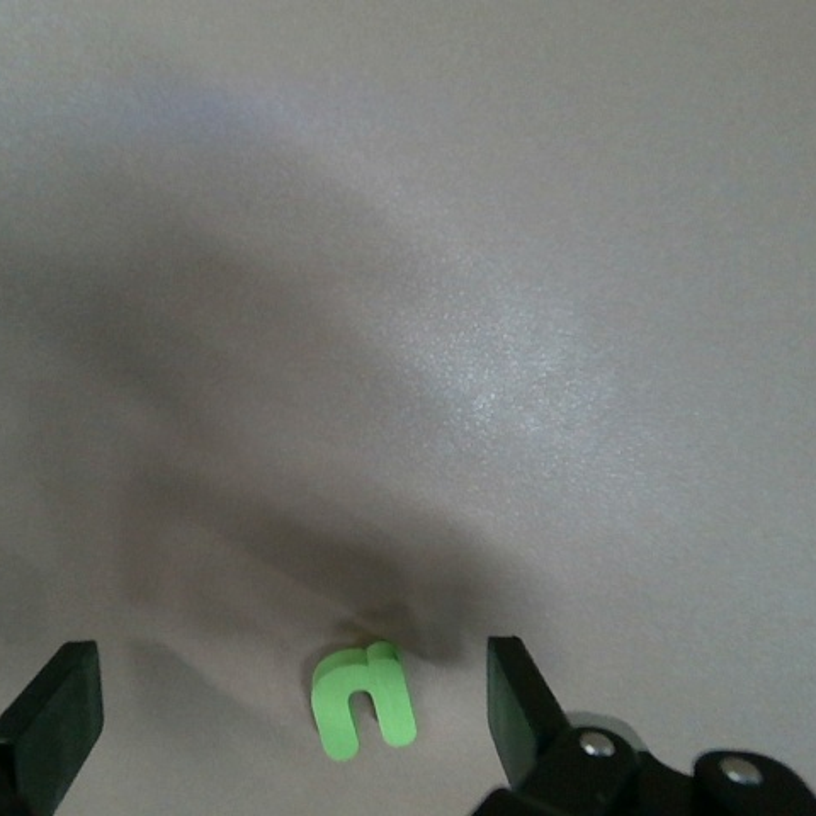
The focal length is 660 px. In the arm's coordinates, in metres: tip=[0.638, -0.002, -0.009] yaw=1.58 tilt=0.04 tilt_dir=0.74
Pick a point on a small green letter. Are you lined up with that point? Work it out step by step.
Small green letter: at (332, 701)
Going straight down, the gripper lands at: (294, 650)
Offset right in the picture ≈ 0.009 m
Offset up in the picture ≈ -0.009 m
Picture right, in the arm's axes = (cos(yaw), sin(yaw)) = (cos(1.58), sin(1.58)) = (-0.009, 1.000)
Picture up, in the arm's axes = (-sin(yaw), cos(yaw)) = (-1.000, -0.009)
Move = offset right × picture right + offset up × picture up = 0.009 × (-0.009, 1.000) + (-0.009) × (-1.000, -0.009) = (0.009, 0.009) m
New position = tip + move = (0.638, -0.002) + (0.009, 0.009) = (0.647, 0.007) m
Distance to move = √(0.009² + 0.009²) = 0.013 m
Lined up (within 0.02 m)? 0.013 < 0.02, so yes
